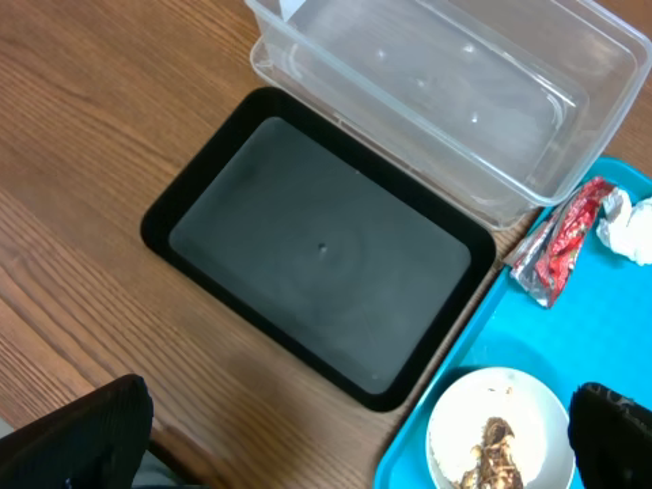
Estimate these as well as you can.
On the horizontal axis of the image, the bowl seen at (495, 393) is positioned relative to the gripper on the right.
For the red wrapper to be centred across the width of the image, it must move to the left.
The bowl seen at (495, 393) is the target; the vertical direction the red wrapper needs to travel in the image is down.
